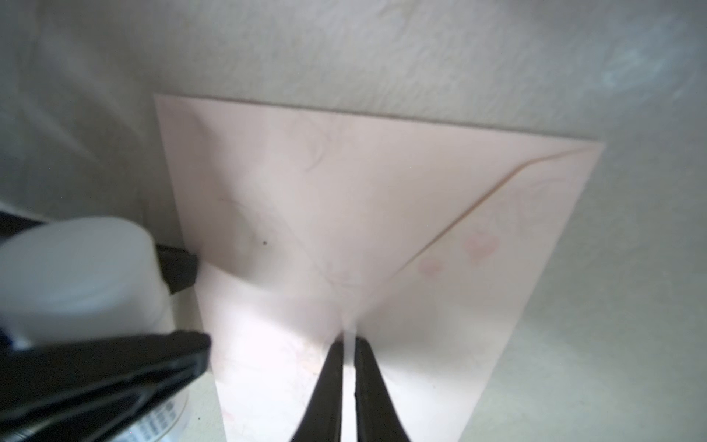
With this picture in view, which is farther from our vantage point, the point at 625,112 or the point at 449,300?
the point at 449,300

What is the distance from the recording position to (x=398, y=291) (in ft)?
0.241

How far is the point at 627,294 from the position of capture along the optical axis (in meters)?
0.063

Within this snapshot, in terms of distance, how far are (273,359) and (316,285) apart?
0.040 m

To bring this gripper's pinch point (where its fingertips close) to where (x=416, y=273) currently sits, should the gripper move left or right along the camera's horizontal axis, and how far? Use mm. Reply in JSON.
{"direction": "right", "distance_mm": 20}

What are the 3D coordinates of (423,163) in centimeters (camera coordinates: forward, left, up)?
(5.9, -1.8, 1.2)

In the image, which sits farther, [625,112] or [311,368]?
[311,368]

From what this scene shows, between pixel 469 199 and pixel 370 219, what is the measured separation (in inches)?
0.97

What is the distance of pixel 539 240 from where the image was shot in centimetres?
6.2

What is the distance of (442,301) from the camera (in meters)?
0.072

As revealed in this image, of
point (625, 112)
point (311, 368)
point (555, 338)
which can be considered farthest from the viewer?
point (311, 368)

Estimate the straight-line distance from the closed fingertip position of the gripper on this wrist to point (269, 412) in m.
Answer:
0.049

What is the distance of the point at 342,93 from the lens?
5.5cm

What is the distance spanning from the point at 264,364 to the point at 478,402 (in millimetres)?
79

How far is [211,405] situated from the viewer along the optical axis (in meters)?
0.115

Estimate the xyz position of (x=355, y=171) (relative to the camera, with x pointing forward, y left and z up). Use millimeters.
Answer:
(62, -1, 11)

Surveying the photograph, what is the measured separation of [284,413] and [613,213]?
132mm

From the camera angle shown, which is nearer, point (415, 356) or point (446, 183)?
point (446, 183)

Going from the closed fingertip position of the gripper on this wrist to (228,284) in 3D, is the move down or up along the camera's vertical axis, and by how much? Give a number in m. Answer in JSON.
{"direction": "up", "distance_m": 0.030}

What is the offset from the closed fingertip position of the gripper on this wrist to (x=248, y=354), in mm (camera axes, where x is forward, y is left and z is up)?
(1, 38, 1)

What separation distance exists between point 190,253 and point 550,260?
0.336 feet

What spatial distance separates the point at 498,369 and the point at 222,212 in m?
0.097

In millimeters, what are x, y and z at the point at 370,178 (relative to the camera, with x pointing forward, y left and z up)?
(63, -5, 9)

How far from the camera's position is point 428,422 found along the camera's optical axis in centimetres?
9.6

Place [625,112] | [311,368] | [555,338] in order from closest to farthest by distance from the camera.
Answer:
[625,112]
[555,338]
[311,368]

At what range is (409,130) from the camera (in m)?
0.057

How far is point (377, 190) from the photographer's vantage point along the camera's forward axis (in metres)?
0.063
